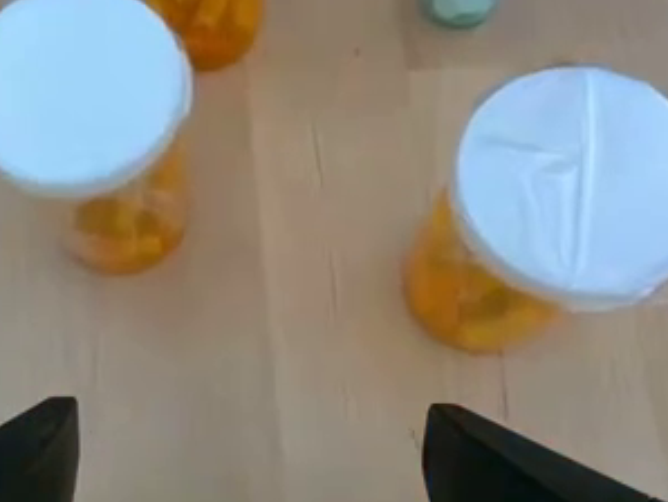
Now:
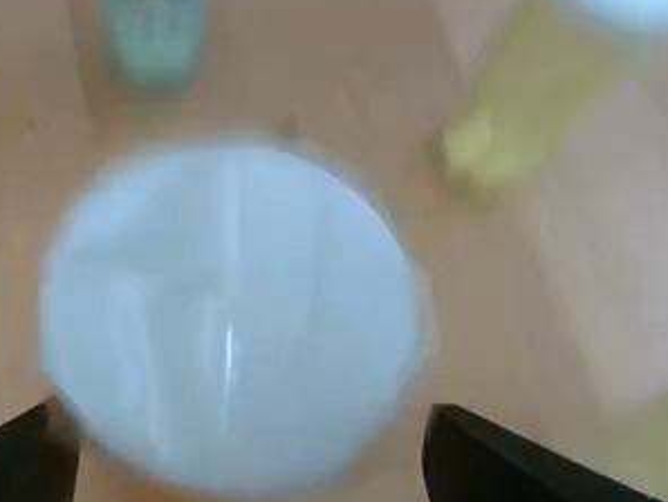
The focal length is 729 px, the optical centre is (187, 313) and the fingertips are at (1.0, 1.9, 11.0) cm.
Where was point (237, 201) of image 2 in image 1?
[591, 110]
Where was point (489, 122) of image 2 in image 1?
out of view
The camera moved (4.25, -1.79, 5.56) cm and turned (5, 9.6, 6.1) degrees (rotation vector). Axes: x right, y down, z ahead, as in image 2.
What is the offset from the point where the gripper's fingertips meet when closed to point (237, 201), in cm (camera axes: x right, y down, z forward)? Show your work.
In image 1: (591, 110)
Lens distortion: small
With the camera's turn undone = (591, 110) rotated by (-5, -9.6, -6.1) degrees = (419, 157)
Shift in x = 419 − 237 = 182 px
Pixels from centre = 419 − 187 = 232 px
Depth = (focal length × move right − pixels from centre × move ahead) ÷ shift = (729 × 4.25 − 232 × 5.56) ÷ 182 = (3098.25 − 1289.92) ÷ 182 = 1808.33 ÷ 182 = 9.9 cm
Right of the camera = (x − centre x) × depth ÷ focal length = (237 − 187) × 9.9 ÷ 729 = 0.7 cm
Down from the camera = (y − centre y) × depth ÷ focal length = (201 − 313) × 9.9 ÷ 729 = -1.5 cm
From the fingertips = (right, down, depth) − fingertips = (0.7, -1.5, 9.9) − (1.0, 1.9, 11.0) = (-0.3, -3.4, -1.1) cm
Would closing now pinch that exact spot? no
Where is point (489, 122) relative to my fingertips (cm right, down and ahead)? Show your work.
In image 1: out of view, so can't triangulate
Depth ≈ 15.7 cm
Right of the camera = (x − centre x) × depth ÷ focal length = (489 − 187) × 15.7 ÷ 729 = 6.5 cm
Down from the camera = (y − centre y) × depth ÷ focal length = (122 − 313) × 15.7 ÷ 729 = -4.1 cm
From the fingertips = (right, down, depth) − fingertips = (6.5, -4.1, 15.7) − (1.0, 1.9, 11.0) = (5.5, -6.0, 4.7) cm
Would closing now pinch that exact spot? no
